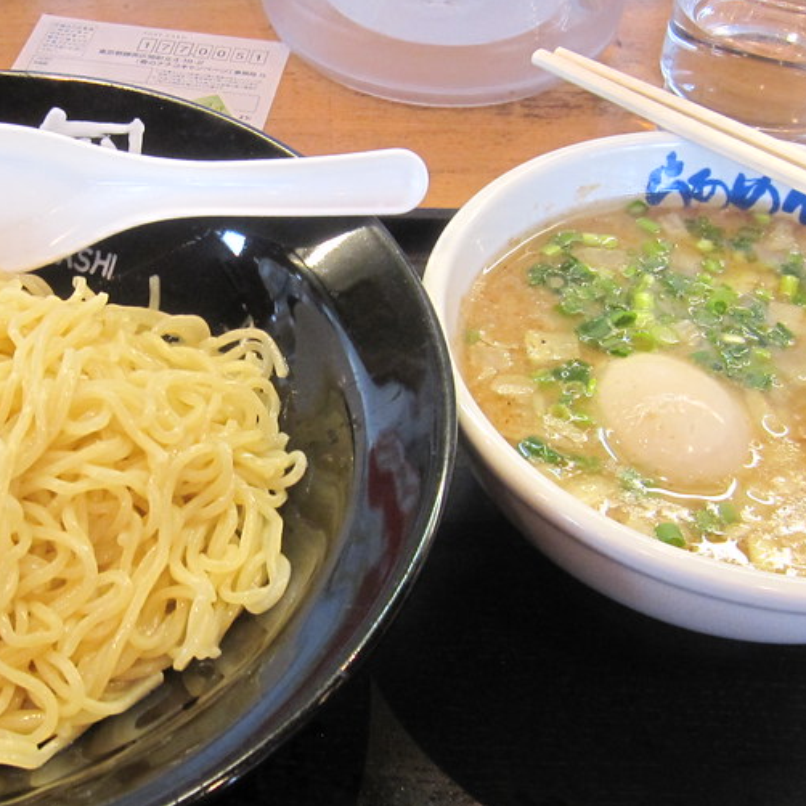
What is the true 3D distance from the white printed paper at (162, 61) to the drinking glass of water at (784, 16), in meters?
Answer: Approximately 0.237 metres.
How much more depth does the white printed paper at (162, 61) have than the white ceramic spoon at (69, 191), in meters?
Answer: Approximately 0.178 metres.
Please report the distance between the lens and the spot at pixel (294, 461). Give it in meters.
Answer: Approximately 0.421 metres.
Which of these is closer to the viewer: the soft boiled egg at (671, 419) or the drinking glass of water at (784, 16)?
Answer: The soft boiled egg.
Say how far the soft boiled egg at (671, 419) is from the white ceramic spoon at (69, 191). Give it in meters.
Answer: Approximately 0.179 metres.
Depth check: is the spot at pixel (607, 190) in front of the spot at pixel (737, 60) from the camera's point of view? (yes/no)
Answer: Yes.
